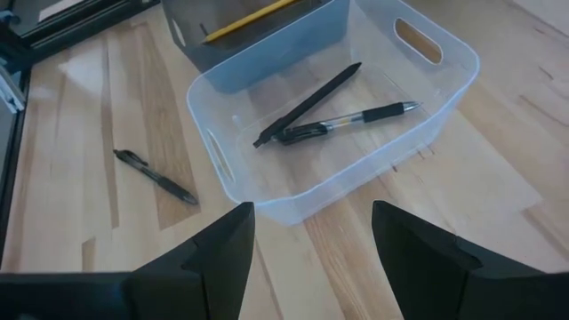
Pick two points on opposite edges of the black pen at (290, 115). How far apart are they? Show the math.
True size ≈ 14.5 cm
Edge pixels: (253, 145), (360, 63)
Size in pixels = √((360 - 253)² + (145 - 63)²) = 135 px
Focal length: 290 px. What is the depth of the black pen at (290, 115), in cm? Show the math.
Distance from the camera = focal length · true size / size in pixels = 290 · 14.5 / 135 = 31.1 cm
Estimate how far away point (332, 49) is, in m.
0.34
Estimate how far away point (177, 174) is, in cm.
30.9
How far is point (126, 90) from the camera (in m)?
0.40
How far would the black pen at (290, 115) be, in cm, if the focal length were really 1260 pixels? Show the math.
Distance from the camera = focal length · true size / size in pixels = 1260 · 14.5 / 135 = 135.3 cm
